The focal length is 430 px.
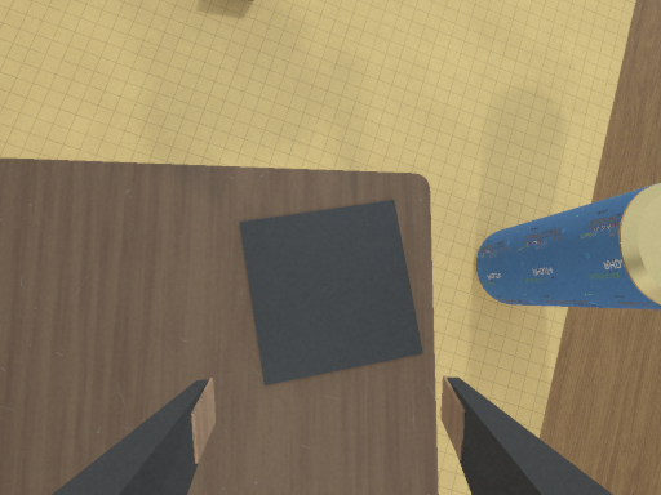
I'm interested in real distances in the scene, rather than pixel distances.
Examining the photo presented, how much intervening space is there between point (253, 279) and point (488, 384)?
17.4cm

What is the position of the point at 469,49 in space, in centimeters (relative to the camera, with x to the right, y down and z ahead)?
(10.3, -14.8, 31.9)

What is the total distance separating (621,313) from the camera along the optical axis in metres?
1.14

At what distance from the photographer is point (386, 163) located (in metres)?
0.30

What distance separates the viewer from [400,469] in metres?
0.28

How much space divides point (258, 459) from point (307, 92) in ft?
0.80

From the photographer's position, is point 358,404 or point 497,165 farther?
point 497,165

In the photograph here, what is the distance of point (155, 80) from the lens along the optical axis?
0.29 m

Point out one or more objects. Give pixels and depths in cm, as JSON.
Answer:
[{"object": "can", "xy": [580, 255], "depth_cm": 19.4}, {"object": "tile", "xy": [329, 290], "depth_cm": 28.1}]

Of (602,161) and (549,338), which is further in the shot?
(602,161)

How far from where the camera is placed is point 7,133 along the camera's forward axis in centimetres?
27.0

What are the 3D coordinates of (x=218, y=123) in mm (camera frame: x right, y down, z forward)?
(-75, -84, 288)

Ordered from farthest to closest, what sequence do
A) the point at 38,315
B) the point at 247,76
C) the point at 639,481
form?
the point at 639,481 > the point at 247,76 > the point at 38,315

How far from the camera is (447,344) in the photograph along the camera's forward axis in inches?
11.45

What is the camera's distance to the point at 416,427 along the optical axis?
0.923ft

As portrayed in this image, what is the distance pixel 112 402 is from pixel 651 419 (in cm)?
134.3

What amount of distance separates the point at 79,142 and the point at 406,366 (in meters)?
0.26

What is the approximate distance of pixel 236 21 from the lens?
29.8 cm
